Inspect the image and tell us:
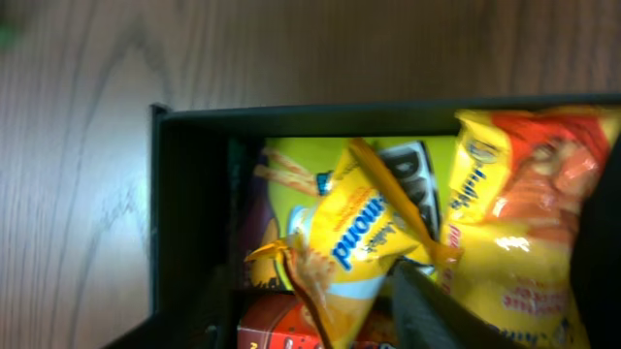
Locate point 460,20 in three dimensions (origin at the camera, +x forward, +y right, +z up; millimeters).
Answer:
(179, 88, 87)

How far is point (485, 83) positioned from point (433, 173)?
7.0 centimetres

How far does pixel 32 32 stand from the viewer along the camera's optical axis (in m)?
0.220

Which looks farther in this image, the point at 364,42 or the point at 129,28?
the point at 129,28

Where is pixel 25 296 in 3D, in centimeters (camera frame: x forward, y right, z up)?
(21.0, -19.0, -8.3)

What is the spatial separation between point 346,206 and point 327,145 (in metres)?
0.046

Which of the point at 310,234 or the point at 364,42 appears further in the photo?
the point at 364,42

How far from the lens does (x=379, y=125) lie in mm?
131

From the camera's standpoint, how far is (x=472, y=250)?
11.8 cm

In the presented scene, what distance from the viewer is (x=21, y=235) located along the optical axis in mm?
213

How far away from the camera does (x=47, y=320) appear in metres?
0.207

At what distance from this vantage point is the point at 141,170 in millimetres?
203

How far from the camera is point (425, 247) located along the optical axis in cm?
11.4

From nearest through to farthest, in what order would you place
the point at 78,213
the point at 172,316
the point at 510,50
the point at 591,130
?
the point at 172,316 < the point at 591,130 < the point at 510,50 < the point at 78,213

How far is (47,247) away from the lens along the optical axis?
21.0 centimetres

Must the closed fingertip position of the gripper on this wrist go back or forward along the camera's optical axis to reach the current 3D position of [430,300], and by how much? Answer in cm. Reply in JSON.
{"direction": "back", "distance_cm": 2.3}

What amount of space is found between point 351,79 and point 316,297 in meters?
0.124

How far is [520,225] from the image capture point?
10.9 cm

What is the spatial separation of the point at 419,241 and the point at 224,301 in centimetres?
6.9

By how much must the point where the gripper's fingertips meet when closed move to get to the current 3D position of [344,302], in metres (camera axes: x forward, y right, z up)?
(0.021, 0.014, -0.013)

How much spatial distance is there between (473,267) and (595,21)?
0.158 metres

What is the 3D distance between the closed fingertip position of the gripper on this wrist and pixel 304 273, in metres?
0.030

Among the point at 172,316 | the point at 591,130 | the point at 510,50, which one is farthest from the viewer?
the point at 510,50

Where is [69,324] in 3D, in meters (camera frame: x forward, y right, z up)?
(0.205, -0.156, -0.100)

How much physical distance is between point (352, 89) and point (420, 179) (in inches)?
2.76

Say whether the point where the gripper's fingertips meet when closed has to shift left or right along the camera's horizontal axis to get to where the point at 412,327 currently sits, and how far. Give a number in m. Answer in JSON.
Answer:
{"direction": "right", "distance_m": 0.025}

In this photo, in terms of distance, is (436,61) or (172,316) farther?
(436,61)
